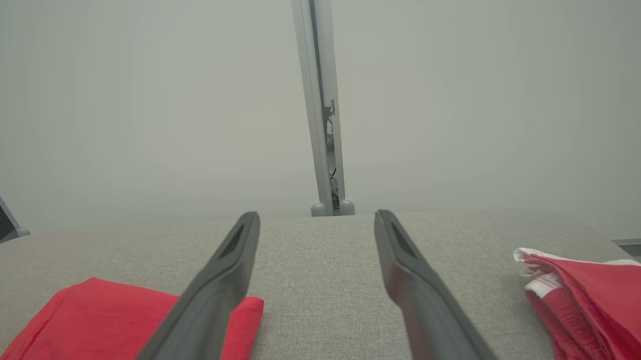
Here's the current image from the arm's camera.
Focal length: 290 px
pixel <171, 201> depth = 80.2 cm.
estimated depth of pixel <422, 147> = 69.8 cm.
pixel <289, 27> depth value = 62.5 cm.
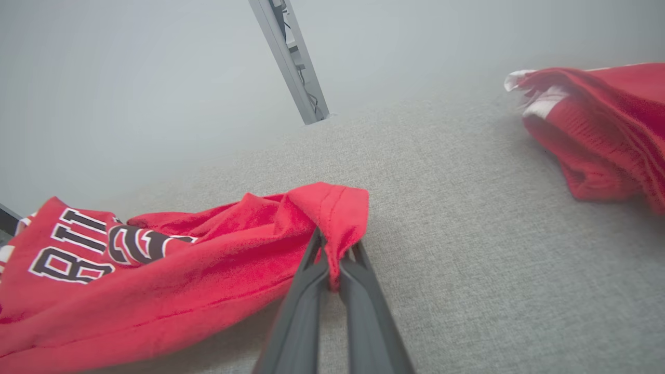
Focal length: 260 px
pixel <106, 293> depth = 12.1 cm.
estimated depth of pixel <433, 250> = 16.1 cm.
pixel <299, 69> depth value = 60.1 cm.
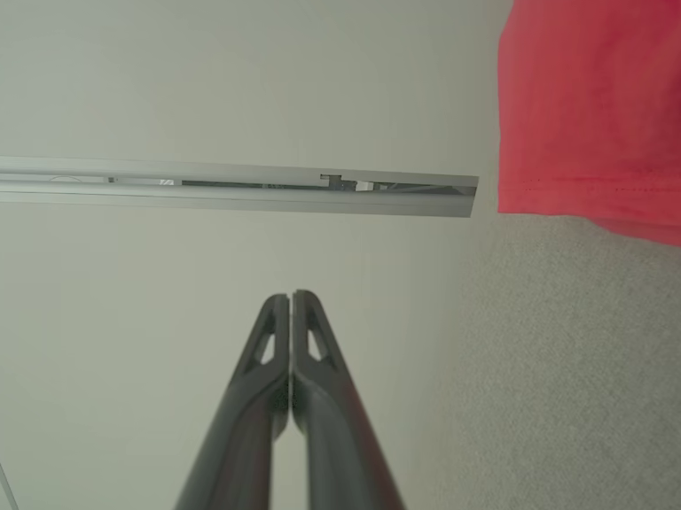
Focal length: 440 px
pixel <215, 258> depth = 78.3 cm.
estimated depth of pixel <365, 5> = 63.6 cm.
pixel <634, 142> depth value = 15.2 cm.
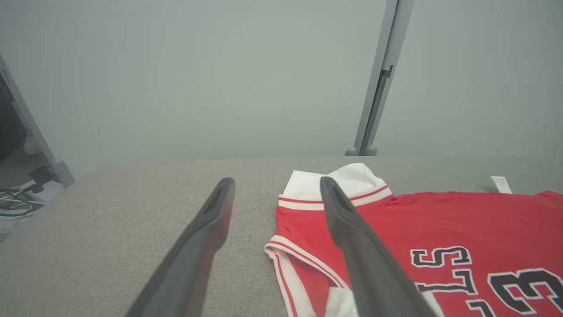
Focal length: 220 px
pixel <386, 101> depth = 68.6 cm.
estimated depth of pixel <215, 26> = 53.0 cm.
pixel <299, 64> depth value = 59.7 cm.
